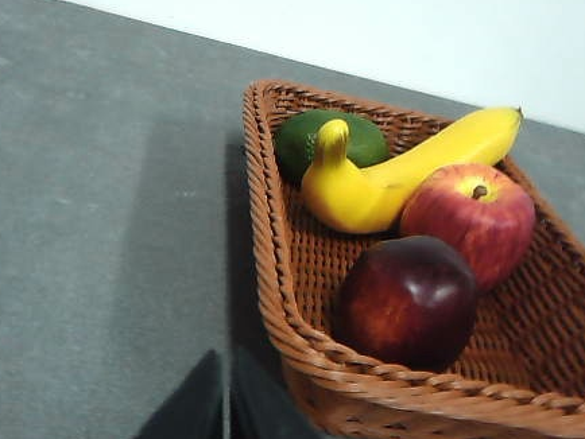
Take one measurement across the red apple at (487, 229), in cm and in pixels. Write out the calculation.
Real span: about 6.5 cm
Opposite edges: (423, 183), (523, 255)
Span in pixels = sqrt((523 - 423)^2 + (255 - 183)^2) = 123 px
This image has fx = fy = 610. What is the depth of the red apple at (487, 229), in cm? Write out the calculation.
Depth = focal length * real span / span in pixels = 610 * 6.5 / 123 = 32.2 cm
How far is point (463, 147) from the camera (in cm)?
39.9
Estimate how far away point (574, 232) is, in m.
0.521
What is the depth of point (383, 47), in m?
0.720
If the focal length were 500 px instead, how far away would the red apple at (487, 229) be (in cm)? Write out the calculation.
Depth = focal length * real span / span in pixels = 500 * 6.5 / 123 = 26.4 cm
